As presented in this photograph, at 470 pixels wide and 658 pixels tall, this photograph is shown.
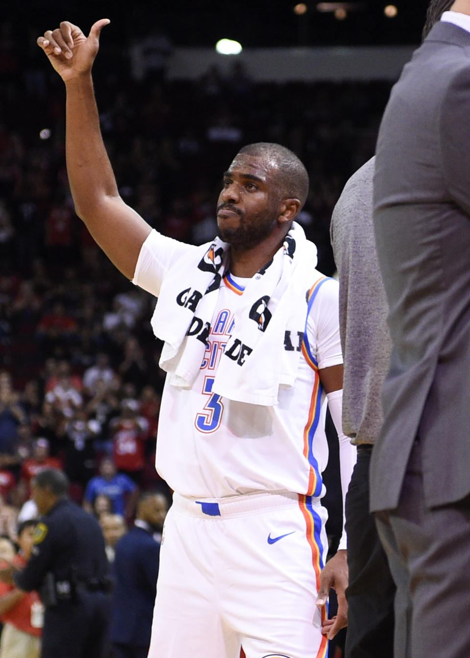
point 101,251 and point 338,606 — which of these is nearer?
point 338,606

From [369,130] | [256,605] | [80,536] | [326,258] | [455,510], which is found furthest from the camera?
[369,130]

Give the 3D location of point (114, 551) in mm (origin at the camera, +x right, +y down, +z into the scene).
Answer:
(-990, 1827, 16594)

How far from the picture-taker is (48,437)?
990 inches

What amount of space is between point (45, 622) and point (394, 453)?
10.7 meters

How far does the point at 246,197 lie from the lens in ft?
22.5

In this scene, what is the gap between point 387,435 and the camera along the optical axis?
3545mm

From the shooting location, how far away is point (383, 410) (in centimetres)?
373

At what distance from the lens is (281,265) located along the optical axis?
22.4 ft

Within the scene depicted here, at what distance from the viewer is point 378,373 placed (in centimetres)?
466

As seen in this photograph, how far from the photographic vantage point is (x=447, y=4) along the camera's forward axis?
4.13 metres

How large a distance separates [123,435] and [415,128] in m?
21.5

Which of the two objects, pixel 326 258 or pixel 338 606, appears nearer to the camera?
pixel 338 606

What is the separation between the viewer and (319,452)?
654 centimetres

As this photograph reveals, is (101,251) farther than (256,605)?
Yes

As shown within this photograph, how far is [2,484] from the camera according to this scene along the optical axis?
22.6m

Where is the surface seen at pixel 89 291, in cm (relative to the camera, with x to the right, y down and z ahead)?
(-225, -57, 3123)

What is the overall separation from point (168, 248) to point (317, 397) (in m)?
0.79

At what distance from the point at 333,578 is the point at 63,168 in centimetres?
2989

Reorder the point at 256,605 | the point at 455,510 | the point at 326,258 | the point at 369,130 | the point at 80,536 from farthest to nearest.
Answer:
the point at 369,130, the point at 326,258, the point at 80,536, the point at 256,605, the point at 455,510

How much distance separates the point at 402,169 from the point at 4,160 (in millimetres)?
31786

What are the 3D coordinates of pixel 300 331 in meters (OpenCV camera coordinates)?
(0.21, 0.01, 6.59)

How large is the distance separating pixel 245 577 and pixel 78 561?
801 cm
